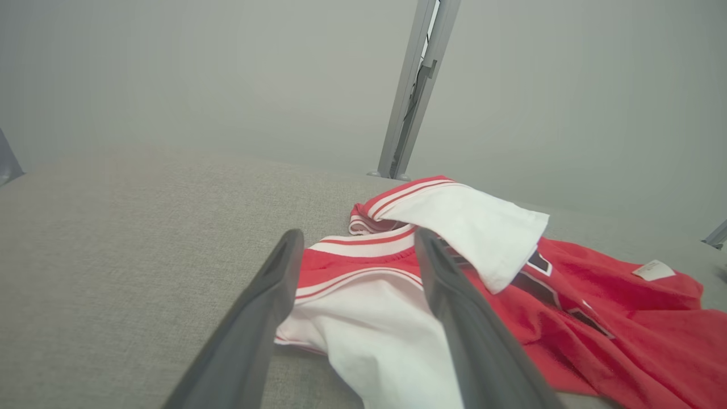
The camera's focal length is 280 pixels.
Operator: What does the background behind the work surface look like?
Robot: It is a plain, pale grey backdrop with a metal post standing in front of it.
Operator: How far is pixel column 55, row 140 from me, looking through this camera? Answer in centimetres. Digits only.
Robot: 63.2
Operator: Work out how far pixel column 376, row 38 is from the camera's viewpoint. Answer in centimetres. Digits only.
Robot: 51.9
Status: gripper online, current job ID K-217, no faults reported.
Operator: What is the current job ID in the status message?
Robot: The current job ID is K-217.
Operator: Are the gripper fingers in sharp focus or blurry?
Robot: Somewhat blurry
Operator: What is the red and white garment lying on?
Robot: A grey fabric-like surface
